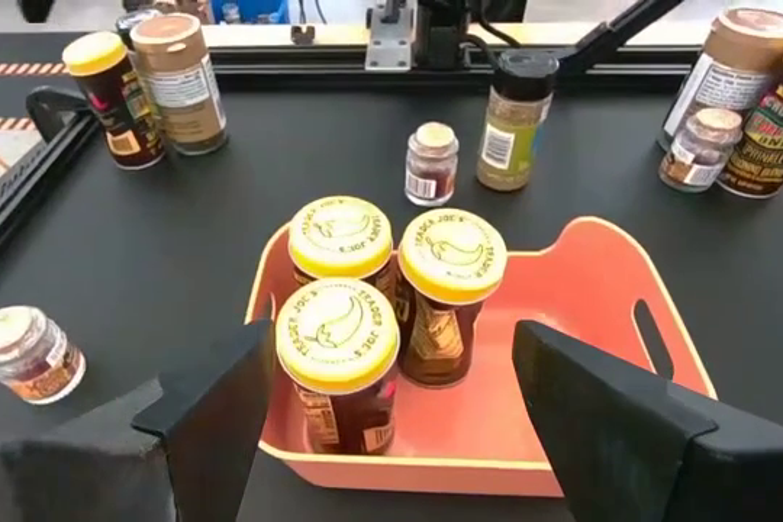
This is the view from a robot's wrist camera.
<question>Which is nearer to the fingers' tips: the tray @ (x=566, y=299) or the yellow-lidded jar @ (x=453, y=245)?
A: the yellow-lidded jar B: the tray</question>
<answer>A</answer>
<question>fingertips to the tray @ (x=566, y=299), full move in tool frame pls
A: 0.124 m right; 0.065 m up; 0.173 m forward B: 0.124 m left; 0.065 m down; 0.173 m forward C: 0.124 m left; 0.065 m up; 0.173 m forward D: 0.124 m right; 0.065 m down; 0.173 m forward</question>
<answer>D</answer>
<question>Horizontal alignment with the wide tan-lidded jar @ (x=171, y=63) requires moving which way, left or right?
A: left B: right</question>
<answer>A</answer>
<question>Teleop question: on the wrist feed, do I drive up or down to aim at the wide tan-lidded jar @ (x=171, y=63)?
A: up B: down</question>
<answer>A</answer>
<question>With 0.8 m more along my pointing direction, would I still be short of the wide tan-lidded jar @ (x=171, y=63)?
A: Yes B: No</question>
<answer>B</answer>
